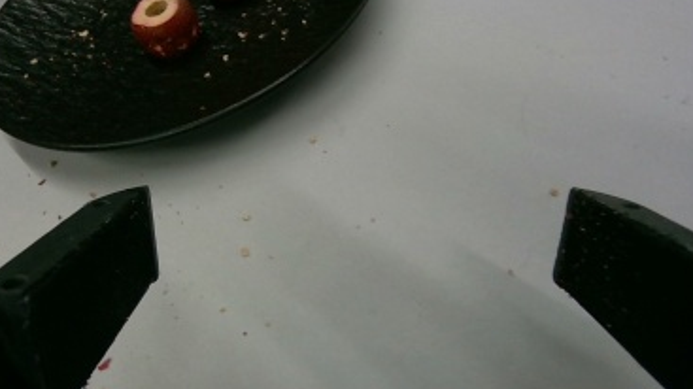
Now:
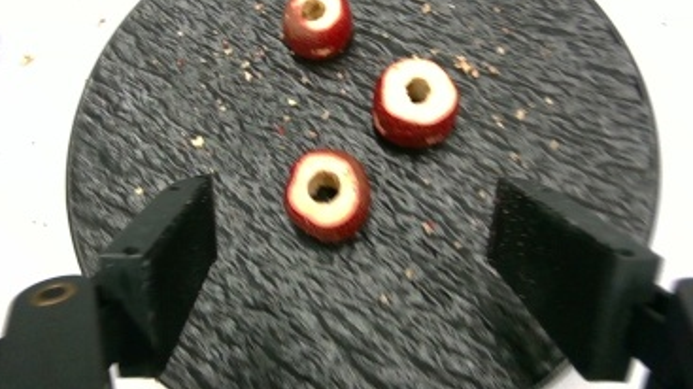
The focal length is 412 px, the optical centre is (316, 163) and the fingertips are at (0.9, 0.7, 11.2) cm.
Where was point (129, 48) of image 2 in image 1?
out of view
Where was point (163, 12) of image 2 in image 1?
out of view
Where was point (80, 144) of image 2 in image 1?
out of view
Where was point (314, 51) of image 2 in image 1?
out of view
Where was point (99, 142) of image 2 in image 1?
[5, 40]
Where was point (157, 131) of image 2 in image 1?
[52, 32]
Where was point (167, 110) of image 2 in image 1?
[62, 22]
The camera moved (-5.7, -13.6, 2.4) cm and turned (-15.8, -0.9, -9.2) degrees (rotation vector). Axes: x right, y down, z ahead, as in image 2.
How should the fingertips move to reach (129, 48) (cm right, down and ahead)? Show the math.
Match in image 1: out of view, so can't triangulate
Depth by eye ≈ 17.5 cm
Right of the camera = (x − centre x) × depth / focal length = (129 − 316) × 17.5 / 412 = -7.9 cm
Down from the camera = (y − centre y) × depth / focal length = (48 − 163) × 17.5 / 412 = -4.9 cm
From the fingertips = (right, down, depth) − fingertips = (-7.9, -4.9, 17.5) − (0.9, 0.7, 11.2) = (-8.8, -5.6, 6.3) cm
Is that point where the fingertips would close? no
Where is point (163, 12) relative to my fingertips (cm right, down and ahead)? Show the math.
Match in image 1: out of view, so can't triangulate
Depth by eye ≈ 18.0 cm
Right of the camera = (x − centre x) × depth / focal length = (163 − 316) × 18.0 / 412 = -6.7 cm
Down from the camera = (y − centre y) × depth / focal length = (12 − 163) × 18.0 / 412 = -6.6 cm
From the fingertips = (right, down, depth) − fingertips = (-6.7, -6.6, 18.0) − (0.9, 0.7, 11.2) = (-7.6, -7.3, 6.8) cm
Is that point where the fingertips would close? no
